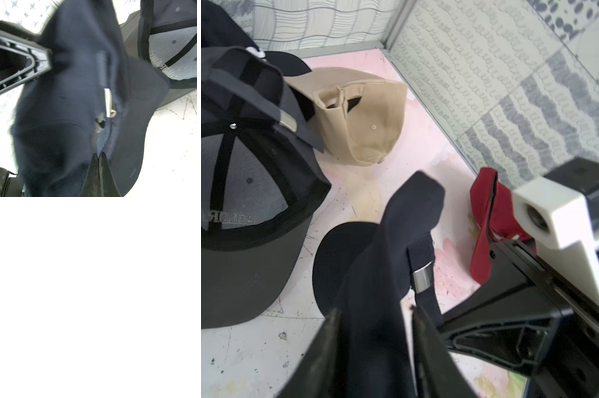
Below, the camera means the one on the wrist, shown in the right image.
What horizontal-and-vertical displacement aligns the gripper with the beige cap @ (359, 117)? (Unit: inches) Just the number. Count left and down as positive. (1.3, -0.8)
right shift needed to reach the grey cap @ (201, 173)? No
